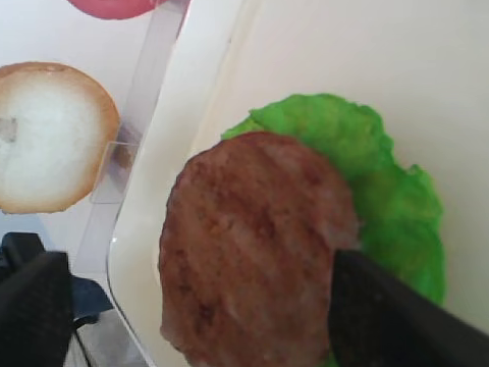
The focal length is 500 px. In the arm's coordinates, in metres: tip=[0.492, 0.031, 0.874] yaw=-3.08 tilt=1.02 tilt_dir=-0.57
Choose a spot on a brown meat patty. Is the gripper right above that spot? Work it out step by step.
Brown meat patty: pixel (254, 321)
Going straight down, the gripper lands at: (291, 279)
Gap right in the picture: about -0.011 m
Gap up in the picture: about -0.012 m
Picture right, in the arm's axes = (cos(yaw), sin(yaw)) = (cos(-3.08), sin(-3.08)) = (-0.998, -0.062)
Picture up, in the arm's axes = (-sin(yaw), cos(yaw)) = (0.062, -0.998)
Move = gap right * picture right + gap up * picture up = -0.011 * (-0.998, -0.062) + (-0.012) * (0.062, -0.998) = (0.010, 0.013) m
Target = tip + move = (0.492, 0.031) + (0.010, 0.013) = (0.502, 0.044) m
Distance to move = sqrt(0.010^2 + 0.013^2) = 0.016 m
Lined up (within 0.02 m)? 0.016 < 0.02, so yes
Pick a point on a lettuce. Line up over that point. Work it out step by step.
Lettuce: pixel (398, 209)
Going straight down, the gripper lands at: (291, 279)
Gap right in the picture: about 0.018 m
Gap up in the picture: about 0.021 m
Picture right, in the arm's axes = (cos(yaw), sin(yaw)) = (cos(-3.08), sin(-3.08)) = (-0.998, -0.062)
Picture up, in the arm's axes = (-sin(yaw), cos(yaw)) = (0.062, -0.998)
Move = gap right * picture right + gap up * picture up = 0.018 * (-0.998, -0.062) + 0.021 * (0.062, -0.998) = (-0.017, -0.022) m
Target = tip + move = (0.492, 0.031) + (-0.017, -0.022) = (0.475, 0.009) m
Distance to move = sqrt((-0.017)^2 + (-0.022)^2) = 0.028 m
Already lined up (within 0.02 m)? 0.028 >= 0.02, so no
